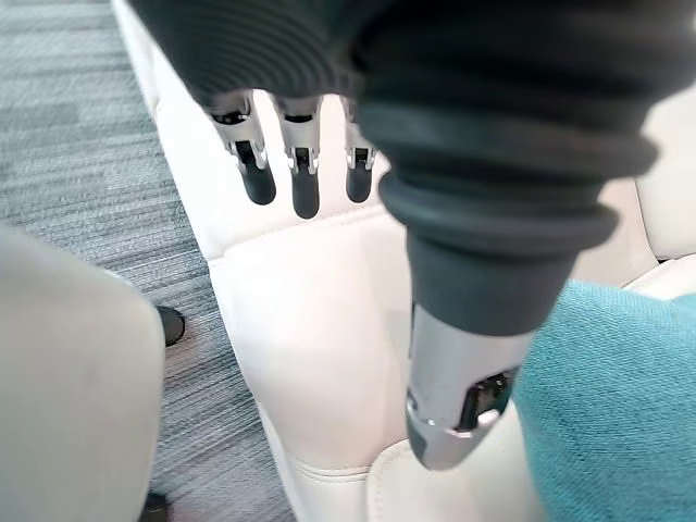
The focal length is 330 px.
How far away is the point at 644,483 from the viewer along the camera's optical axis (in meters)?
0.144

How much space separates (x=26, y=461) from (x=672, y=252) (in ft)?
2.160

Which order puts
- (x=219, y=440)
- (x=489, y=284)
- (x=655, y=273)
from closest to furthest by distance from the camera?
(x=489, y=284) < (x=655, y=273) < (x=219, y=440)

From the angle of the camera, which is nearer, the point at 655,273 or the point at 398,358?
the point at 398,358

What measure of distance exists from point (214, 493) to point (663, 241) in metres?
0.792

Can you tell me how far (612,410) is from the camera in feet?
0.497

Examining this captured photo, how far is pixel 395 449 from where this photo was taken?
9.52 inches

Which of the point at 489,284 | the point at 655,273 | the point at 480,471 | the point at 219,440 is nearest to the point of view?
the point at 489,284

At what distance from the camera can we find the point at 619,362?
0.491 feet

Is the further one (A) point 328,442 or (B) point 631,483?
(A) point 328,442

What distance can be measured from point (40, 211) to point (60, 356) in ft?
1.879

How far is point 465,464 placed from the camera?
23.5 centimetres

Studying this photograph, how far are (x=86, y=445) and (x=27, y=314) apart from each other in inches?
1.83

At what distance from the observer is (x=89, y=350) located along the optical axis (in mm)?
112

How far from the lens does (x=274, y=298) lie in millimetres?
248

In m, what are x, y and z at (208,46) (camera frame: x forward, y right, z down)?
(0.064, -0.029, -0.043)

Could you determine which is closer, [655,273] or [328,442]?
[328,442]

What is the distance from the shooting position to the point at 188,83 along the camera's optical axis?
0.077 meters

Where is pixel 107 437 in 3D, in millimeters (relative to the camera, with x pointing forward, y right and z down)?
(115, -87, 58)

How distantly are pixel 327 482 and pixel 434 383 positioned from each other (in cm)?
23.9

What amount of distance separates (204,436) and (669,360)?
62.8cm

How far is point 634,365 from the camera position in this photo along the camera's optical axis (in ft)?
0.478

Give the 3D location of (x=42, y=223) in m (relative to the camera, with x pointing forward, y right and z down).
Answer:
(0.504, -0.481, -0.072)
